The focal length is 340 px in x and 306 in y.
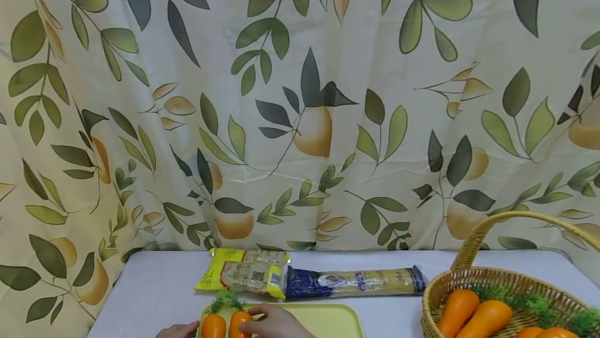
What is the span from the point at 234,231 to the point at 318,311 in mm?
272

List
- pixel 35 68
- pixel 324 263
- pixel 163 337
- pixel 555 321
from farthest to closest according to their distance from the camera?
1. pixel 324 263
2. pixel 555 321
3. pixel 163 337
4. pixel 35 68

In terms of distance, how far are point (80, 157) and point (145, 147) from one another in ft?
0.448

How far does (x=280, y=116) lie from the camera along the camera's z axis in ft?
2.203

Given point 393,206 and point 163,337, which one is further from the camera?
point 393,206

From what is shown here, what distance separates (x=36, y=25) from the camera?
1.442ft

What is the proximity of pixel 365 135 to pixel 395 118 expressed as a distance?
0.203 feet

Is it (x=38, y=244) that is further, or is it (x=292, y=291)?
(x=292, y=291)

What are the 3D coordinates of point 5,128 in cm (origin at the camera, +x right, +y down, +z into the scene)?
(-39.3, -6.3, 40.3)

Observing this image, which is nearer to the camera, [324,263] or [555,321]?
[555,321]

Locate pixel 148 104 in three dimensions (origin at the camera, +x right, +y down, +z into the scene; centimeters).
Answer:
(-28.3, -13.6, 61.7)

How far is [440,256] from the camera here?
2.759ft

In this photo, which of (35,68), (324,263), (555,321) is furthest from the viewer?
(324,263)

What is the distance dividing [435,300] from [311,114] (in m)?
0.453

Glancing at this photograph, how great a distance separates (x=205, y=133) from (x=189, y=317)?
1.405 feet

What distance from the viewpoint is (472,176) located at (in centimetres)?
78.5

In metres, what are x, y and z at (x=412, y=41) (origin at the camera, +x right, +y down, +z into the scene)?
(0.174, -0.226, 0.625)

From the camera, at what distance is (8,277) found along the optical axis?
0.400m

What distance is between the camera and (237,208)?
0.753 m

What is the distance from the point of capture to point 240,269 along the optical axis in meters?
0.721

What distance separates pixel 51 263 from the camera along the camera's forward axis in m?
0.504

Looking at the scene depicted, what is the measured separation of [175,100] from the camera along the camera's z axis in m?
0.666

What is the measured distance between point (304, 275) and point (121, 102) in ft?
1.760
